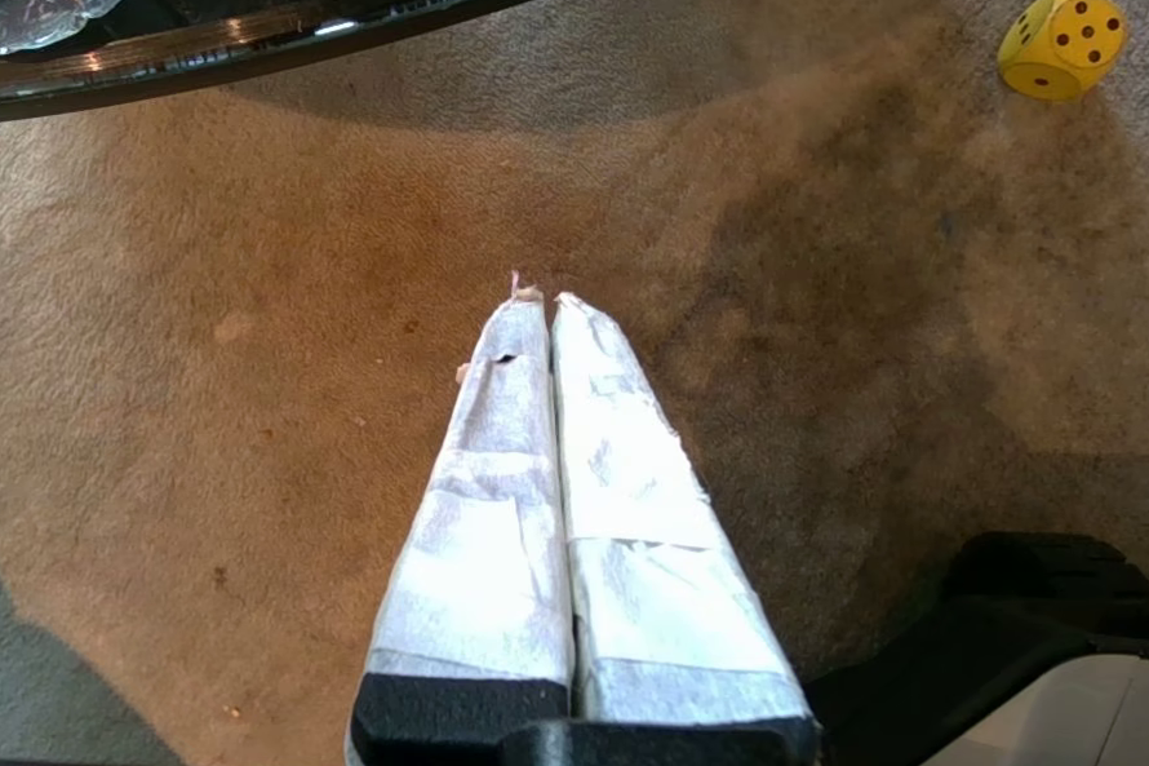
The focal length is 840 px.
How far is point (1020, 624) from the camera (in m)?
0.355
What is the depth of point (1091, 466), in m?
0.585
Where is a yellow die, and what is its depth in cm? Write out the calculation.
Position in the image: (1065, 40)
Edge pixels: (1024, 14), (1101, 76)
Size in pixels = sqrt((1101 - 1024)**2 + (76 - 14)**2) = 99 px
Physical size ~ 6.3 cm
Depth = focal length * physical size / size in pixels = 840 * 6.3 / 99 = 53.5 cm
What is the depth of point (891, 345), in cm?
58.6
